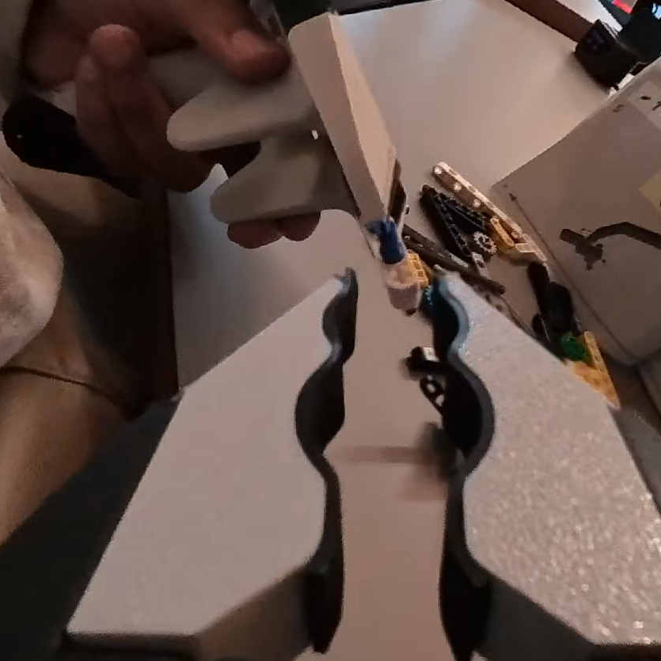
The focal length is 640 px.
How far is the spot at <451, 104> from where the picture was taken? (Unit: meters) 0.497 m
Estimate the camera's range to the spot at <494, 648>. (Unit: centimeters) 7.2 cm
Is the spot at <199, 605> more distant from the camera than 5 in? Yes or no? no
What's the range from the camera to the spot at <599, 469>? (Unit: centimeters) 7.9 cm
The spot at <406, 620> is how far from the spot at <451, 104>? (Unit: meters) 0.409 m
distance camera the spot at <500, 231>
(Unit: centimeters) 38.1 cm
